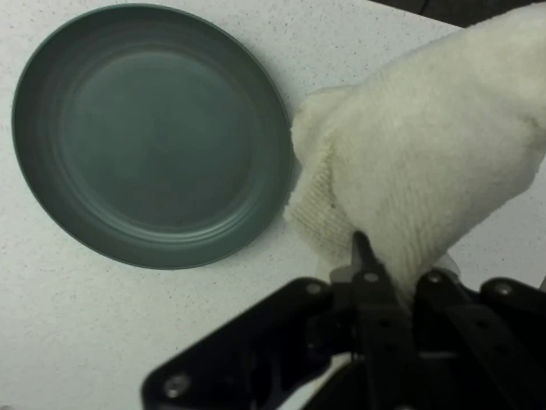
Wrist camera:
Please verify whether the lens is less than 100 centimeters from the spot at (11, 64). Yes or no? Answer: yes
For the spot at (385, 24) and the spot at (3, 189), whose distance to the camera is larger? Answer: the spot at (3, 189)
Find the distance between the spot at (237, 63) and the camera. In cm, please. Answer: 37.9 centimeters
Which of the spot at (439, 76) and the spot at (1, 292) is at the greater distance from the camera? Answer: the spot at (1, 292)
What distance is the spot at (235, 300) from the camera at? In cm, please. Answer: 50.7 centimeters
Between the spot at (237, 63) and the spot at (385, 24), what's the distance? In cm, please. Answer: 13.9 centimeters
